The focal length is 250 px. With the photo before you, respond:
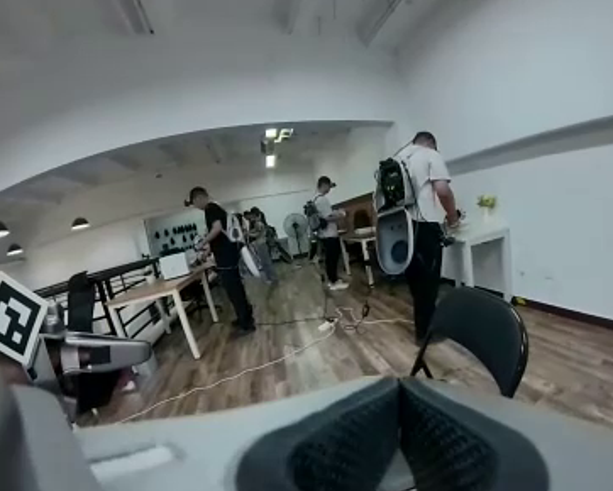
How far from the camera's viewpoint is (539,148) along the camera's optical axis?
1.32 meters

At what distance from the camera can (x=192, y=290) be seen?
13.669 ft

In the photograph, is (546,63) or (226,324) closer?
(546,63)

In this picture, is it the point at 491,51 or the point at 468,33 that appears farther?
the point at 468,33

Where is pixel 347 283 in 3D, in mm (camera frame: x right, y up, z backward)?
(640, -610, -4057)

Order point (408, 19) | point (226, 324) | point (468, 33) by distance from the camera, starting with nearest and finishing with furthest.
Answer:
point (468, 33) → point (408, 19) → point (226, 324)

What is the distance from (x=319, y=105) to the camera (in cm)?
268.9

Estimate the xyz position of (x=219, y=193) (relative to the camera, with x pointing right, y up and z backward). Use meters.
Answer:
(-2.306, 1.324, -6.963)

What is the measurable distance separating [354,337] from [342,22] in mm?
3479

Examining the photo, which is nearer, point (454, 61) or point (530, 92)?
point (530, 92)

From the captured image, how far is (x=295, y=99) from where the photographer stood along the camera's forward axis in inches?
104.33

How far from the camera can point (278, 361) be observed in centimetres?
215.2

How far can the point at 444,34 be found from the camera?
1.88 meters

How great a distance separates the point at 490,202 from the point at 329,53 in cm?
247.2

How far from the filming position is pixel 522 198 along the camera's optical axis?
1566mm

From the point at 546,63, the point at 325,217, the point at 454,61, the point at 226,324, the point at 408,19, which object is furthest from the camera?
the point at 325,217

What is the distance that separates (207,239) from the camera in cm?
298.1

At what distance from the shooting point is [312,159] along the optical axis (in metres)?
7.02

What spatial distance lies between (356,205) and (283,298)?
260.6 cm

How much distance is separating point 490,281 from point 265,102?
9.869 ft

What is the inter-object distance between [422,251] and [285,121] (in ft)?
6.52

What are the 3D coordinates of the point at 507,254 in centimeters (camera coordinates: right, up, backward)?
(175.6, -7.7, -179.7)

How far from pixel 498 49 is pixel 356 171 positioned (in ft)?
12.30
